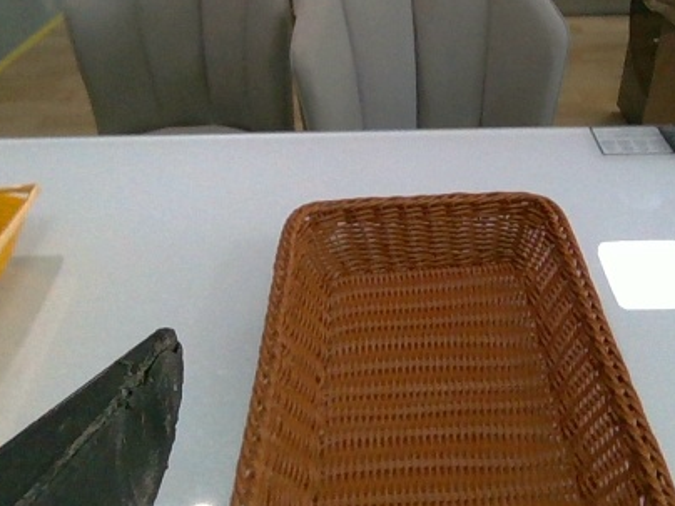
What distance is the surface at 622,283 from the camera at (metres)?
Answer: 0.602m.
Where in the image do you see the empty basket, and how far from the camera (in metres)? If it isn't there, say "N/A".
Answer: 453,378, 0.514m
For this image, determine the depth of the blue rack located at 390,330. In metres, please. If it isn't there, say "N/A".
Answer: N/A
